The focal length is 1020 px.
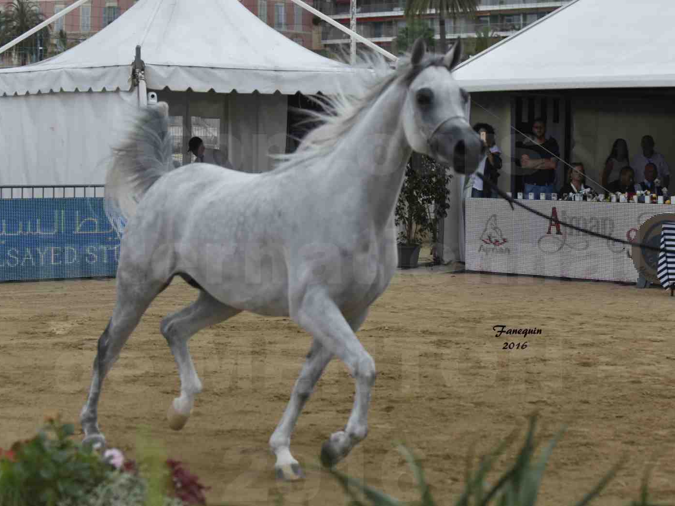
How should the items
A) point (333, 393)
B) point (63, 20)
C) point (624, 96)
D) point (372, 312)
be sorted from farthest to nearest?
point (63, 20)
point (624, 96)
point (372, 312)
point (333, 393)

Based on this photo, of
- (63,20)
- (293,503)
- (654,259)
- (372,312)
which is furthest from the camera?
(63,20)

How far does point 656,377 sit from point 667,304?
422 centimetres

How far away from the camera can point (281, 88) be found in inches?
583

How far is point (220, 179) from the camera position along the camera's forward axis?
578 centimetres

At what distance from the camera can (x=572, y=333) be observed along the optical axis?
974cm

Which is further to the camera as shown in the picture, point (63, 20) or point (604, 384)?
point (63, 20)

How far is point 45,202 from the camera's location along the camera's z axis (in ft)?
43.7

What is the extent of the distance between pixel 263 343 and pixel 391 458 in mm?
3890

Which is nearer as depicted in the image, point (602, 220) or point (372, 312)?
point (372, 312)

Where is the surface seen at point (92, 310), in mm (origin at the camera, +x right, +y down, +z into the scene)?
(-2657, 619, 11096)

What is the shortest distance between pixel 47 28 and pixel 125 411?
52936 millimetres

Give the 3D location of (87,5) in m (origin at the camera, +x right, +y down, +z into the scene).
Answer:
(-14.20, -14.07, 58.17)

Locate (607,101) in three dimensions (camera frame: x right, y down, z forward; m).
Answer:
(4.52, -2.54, 17.12)

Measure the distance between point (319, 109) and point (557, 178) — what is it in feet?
15.0

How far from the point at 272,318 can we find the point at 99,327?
178 centimetres

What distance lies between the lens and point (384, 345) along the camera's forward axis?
29.8 feet

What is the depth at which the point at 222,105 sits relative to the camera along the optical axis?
17.4 m

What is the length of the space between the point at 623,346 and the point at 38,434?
6.72 m

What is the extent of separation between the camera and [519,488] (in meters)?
3.10

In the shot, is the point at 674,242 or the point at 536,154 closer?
the point at 674,242

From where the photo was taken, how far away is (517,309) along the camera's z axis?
37.2 ft

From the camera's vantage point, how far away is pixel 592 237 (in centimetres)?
1365
